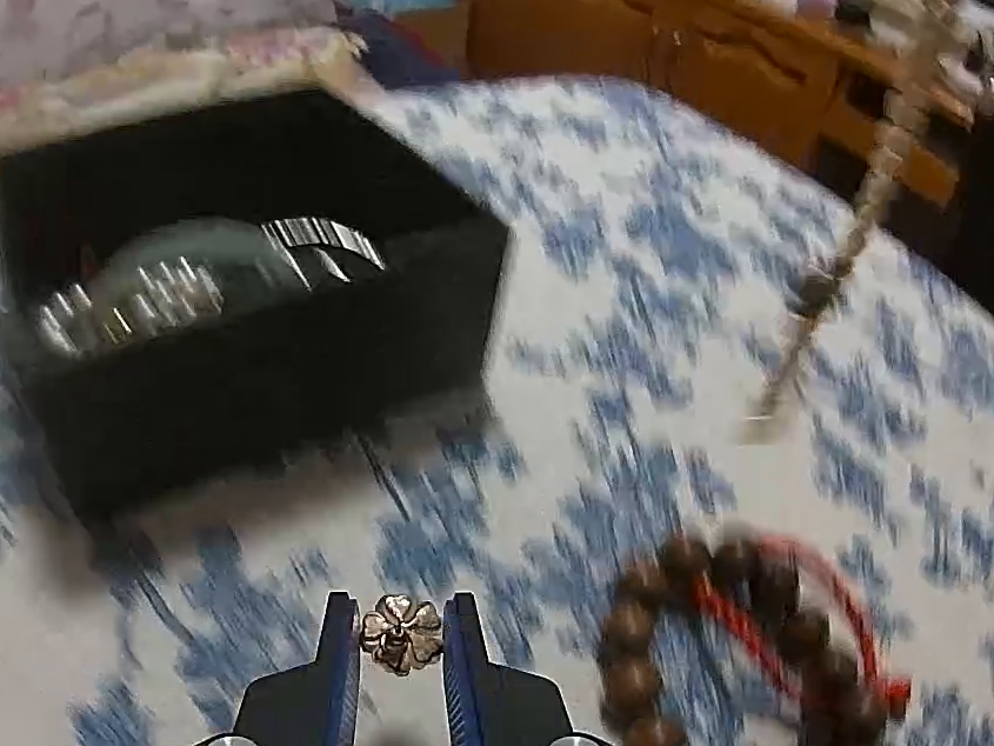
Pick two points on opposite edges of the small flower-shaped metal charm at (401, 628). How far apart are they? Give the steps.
Real size ≈ 1.5 cm
Edge pixels: (401, 594), (401, 675)
Size in the image = 675 − 594 = 81 px
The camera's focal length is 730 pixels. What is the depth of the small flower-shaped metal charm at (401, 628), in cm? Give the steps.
Distance = focal length × real size / size in the image = 730 × 1.5 / 81 = 13.5 cm
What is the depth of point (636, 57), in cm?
137.1
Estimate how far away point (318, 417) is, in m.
0.194
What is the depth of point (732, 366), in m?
0.242
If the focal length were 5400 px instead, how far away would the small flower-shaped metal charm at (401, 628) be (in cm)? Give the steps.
Distance = focal length × real size / size in the image = 5400 × 1.5 / 81 = 100.0 cm
